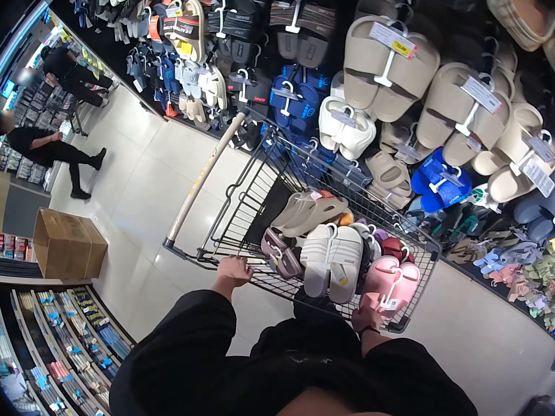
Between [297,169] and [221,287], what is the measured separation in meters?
0.597

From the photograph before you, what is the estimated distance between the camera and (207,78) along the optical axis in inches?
33.70

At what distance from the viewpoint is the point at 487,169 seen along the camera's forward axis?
1.313 feet

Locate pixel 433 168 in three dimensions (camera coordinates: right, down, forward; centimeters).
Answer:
(56.5, -14.2, 65.6)

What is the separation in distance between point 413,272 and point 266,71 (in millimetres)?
959

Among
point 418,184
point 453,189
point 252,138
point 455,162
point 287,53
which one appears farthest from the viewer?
point 252,138

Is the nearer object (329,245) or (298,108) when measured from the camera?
(329,245)

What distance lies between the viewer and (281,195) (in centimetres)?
84.9

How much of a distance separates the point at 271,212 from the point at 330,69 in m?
0.593

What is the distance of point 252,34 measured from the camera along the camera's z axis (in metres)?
0.500

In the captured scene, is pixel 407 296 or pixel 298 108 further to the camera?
pixel 298 108

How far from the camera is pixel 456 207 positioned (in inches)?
30.33

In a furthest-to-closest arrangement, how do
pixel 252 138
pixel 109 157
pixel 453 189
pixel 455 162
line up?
pixel 109 157
pixel 252 138
pixel 453 189
pixel 455 162

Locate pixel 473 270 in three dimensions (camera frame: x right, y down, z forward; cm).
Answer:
(121.3, 40.0, 93.8)

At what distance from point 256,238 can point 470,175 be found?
2.663ft

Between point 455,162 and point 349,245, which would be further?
point 349,245

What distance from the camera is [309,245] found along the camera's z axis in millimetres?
749

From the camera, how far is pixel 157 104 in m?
1.560

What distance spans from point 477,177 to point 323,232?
58.6 cm

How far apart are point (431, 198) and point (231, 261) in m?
0.780

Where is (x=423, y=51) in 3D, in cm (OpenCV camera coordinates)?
(29.4, -32.3, 29.6)

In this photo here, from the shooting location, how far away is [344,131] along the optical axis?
0.731m

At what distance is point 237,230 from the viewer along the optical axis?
0.718 m
